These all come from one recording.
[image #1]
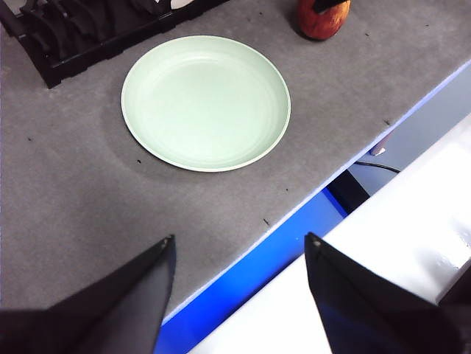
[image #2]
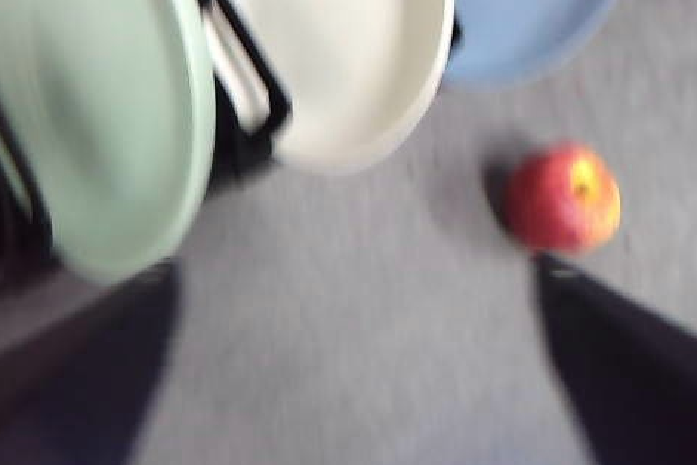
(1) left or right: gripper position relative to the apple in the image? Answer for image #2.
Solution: Left.
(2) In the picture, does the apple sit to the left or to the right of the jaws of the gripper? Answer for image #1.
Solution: Right.
